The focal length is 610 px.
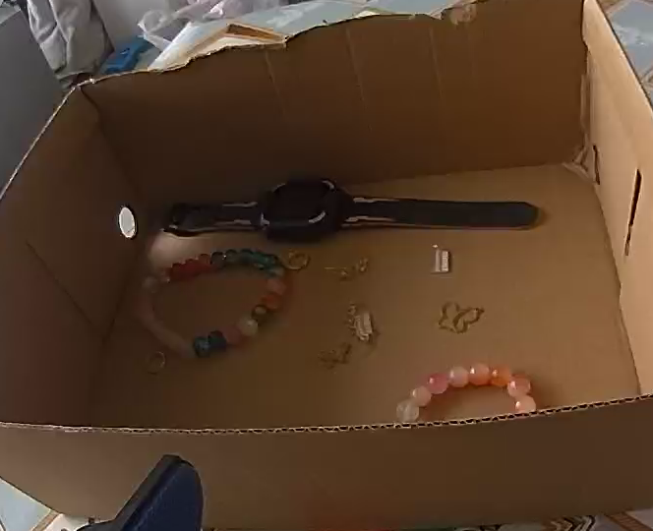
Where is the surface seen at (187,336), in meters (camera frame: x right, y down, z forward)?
(-0.079, 0.039, 0.332)

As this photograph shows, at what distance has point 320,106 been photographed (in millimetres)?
336

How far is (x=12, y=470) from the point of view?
8.84 inches

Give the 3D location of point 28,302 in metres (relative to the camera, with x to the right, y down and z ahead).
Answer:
(-0.157, 0.017, 0.288)

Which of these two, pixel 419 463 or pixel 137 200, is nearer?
pixel 419 463

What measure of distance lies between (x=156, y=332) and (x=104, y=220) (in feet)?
0.265

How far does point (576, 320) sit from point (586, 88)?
0.426 feet

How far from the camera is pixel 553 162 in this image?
341 mm

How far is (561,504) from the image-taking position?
0.636ft

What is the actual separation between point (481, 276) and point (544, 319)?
4.2 centimetres

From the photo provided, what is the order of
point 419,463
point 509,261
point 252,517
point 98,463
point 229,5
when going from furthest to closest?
point 229,5, point 509,261, point 252,517, point 98,463, point 419,463

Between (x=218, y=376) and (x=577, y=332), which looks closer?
(x=577, y=332)

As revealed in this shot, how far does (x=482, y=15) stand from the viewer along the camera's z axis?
28.2 cm

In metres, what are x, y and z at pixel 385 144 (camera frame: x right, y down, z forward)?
(0.033, -0.071, 0.349)

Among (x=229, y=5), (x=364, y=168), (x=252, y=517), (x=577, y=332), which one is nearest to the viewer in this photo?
(x=252, y=517)

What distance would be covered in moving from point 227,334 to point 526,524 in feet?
0.598

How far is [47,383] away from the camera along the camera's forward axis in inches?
11.59

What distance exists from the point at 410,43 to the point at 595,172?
12.5cm

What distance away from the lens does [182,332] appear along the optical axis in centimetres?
33.5

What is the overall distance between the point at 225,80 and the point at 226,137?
0.040 m

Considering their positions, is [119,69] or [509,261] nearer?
[509,261]

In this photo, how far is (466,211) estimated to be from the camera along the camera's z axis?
0.330 meters

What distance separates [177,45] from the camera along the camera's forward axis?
0.608 metres
